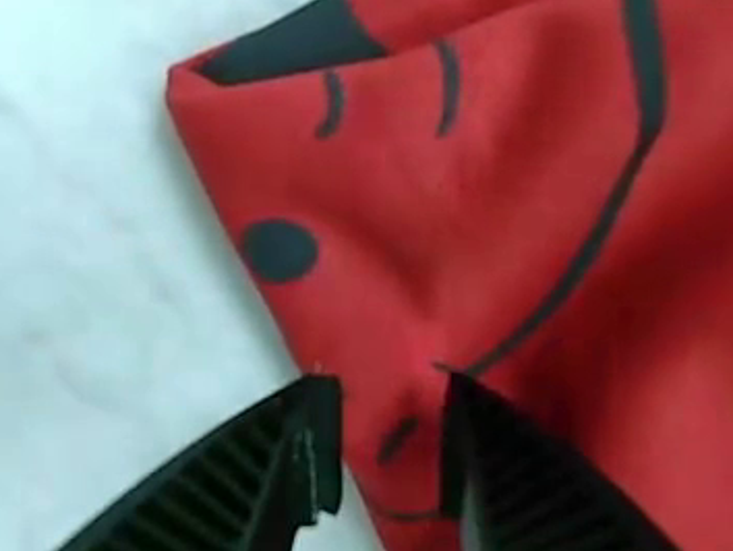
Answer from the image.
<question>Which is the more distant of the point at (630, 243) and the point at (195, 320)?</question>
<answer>point at (195, 320)</answer>
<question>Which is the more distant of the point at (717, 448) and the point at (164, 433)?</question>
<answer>point at (164, 433)</answer>
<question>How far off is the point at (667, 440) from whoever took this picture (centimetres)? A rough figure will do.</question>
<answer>12</answer>
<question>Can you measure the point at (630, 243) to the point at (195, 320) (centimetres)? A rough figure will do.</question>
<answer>6</answer>
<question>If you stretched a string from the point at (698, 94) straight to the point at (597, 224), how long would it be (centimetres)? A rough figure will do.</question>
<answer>2</answer>
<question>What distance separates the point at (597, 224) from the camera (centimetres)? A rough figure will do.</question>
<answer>12</answer>
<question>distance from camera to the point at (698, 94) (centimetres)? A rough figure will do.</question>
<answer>11</answer>
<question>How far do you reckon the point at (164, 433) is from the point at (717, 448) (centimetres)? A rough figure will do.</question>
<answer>8</answer>
